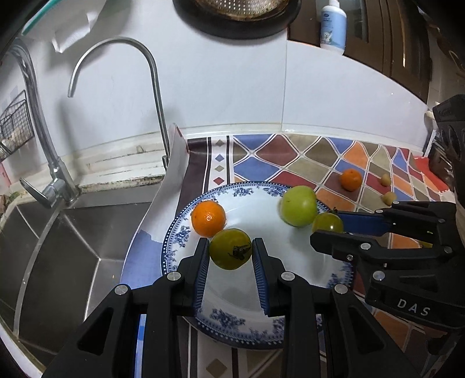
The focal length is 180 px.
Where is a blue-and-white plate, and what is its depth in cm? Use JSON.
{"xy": [231, 315], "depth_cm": 13.1}
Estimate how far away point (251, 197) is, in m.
0.249
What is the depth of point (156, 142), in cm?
33.7
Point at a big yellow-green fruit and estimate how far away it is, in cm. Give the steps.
Pixel: (231, 246)
Opposite edges: (213, 260), (248, 236)
Size in pixels = sqrt((248 - 213)^2 + (260 - 236)^2) = 42 px
True size ≈ 2.8 cm
Depth = focal length * true size / size in pixels = 180 * 2.8 / 42 = 12.0 cm
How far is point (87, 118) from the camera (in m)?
0.275
